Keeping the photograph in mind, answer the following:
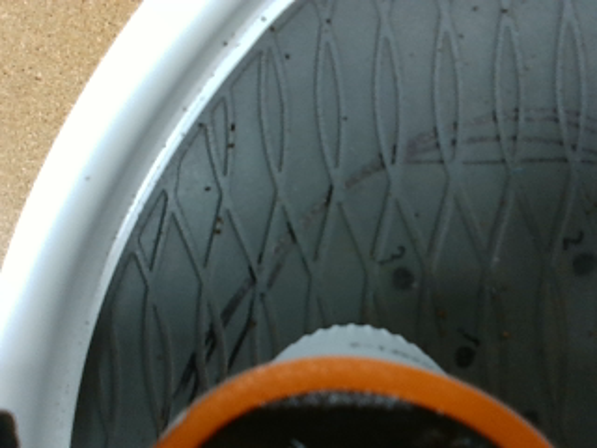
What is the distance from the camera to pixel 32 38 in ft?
0.95

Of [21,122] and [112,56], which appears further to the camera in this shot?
[21,122]

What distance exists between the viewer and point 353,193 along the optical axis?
0.10m

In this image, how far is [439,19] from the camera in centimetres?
9.7

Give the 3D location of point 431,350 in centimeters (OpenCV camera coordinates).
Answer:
(2.2, 2.2, 10.0)

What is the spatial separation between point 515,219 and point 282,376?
5.7 cm

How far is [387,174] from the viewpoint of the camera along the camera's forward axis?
0.10 meters

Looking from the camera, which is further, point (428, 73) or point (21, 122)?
point (21, 122)

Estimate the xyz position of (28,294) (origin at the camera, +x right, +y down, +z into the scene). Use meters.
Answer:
(-0.047, 0.012, 0.096)

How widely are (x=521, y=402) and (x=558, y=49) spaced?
0.06 metres

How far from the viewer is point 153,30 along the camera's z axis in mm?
91

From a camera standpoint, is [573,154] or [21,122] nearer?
[573,154]

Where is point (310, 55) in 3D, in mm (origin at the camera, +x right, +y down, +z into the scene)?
(0, -29, 99)

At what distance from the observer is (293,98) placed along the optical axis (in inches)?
3.92

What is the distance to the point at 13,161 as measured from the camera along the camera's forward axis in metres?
0.29

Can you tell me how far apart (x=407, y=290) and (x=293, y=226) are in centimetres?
2.3

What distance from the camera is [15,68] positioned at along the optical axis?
290 mm

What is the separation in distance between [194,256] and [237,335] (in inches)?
0.64

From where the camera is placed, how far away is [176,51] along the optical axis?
0.307 ft

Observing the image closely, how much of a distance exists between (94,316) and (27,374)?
14 mm

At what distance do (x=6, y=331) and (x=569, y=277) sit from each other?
0.313 feet
